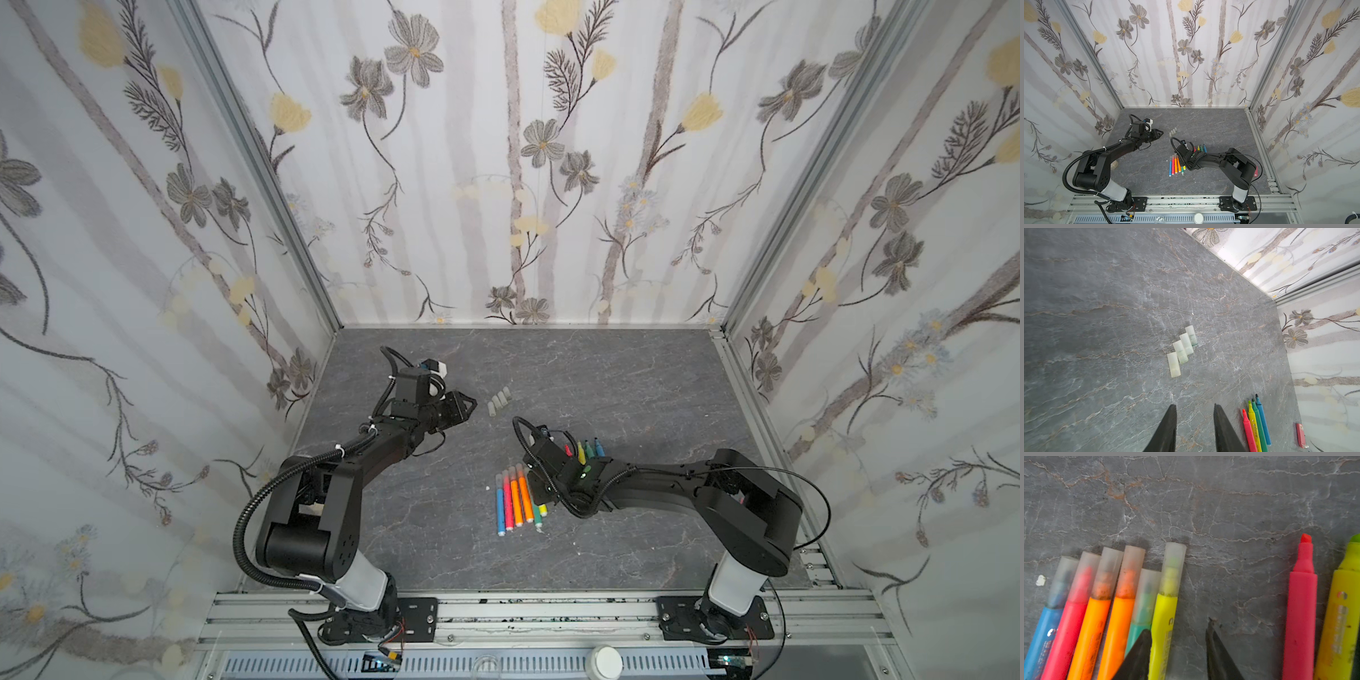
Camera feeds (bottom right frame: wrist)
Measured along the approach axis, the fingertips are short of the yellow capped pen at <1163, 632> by 1 cm.
